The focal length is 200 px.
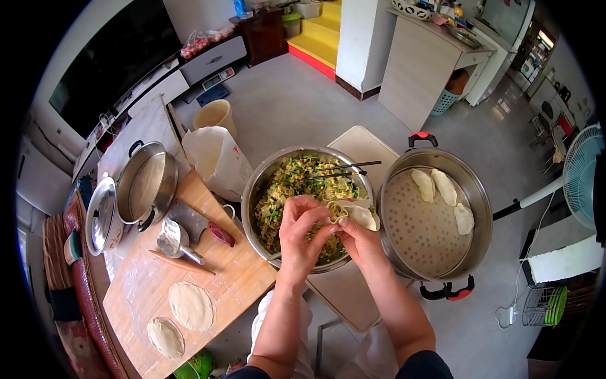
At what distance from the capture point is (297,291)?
0.999 feet

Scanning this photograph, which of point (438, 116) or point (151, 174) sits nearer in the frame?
point (151, 174)

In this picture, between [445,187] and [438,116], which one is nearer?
[445,187]

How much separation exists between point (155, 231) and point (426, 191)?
896mm

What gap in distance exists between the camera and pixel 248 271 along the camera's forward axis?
0.477m

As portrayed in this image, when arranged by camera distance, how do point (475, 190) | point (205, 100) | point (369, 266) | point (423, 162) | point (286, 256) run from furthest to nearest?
point (205, 100) > point (423, 162) > point (475, 190) > point (369, 266) > point (286, 256)

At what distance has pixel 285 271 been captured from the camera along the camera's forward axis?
0.990 feet

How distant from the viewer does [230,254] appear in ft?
1.631

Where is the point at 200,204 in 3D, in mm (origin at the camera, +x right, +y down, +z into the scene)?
(-366, 19, 554)

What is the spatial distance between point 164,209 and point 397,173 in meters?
0.780

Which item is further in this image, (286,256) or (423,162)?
(423,162)

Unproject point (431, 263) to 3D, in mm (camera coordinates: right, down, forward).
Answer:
(309, 170, 421)

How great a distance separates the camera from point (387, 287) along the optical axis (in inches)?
12.17

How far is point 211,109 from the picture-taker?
96.2 centimetres

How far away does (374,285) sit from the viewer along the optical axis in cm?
32.8

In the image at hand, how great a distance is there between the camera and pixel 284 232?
0.296 m

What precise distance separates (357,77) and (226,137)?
1.014 m

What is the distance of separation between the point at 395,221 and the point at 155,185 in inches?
33.96

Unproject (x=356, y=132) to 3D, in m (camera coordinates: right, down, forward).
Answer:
(0.151, -0.233, 0.650)

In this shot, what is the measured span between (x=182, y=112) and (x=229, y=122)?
2.919ft

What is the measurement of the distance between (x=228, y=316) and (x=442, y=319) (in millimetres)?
1150

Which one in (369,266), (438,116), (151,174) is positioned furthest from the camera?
(438,116)

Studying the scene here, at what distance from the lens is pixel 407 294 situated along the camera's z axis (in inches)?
11.76
